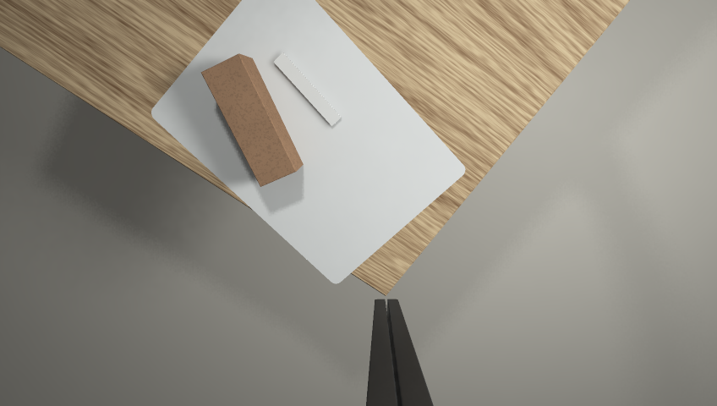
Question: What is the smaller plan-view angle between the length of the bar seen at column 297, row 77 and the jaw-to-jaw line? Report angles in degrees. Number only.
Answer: 48

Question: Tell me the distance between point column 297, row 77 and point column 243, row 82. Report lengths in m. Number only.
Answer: 0.064

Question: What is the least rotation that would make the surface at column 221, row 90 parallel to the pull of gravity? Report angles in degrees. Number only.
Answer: 90

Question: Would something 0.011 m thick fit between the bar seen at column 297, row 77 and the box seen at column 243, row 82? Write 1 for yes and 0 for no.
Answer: 1

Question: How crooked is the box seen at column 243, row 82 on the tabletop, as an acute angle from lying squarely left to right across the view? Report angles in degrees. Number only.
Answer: 67

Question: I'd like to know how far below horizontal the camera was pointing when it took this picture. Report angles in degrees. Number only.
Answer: 74

